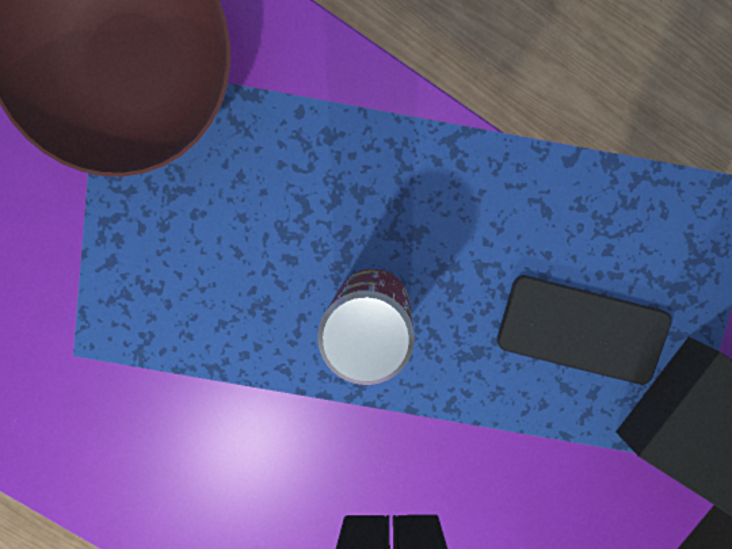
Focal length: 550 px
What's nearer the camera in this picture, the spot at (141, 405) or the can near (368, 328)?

The can near (368, 328).

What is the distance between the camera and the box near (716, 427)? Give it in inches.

17.4 inches.

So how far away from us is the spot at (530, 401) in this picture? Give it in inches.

19.6 inches.

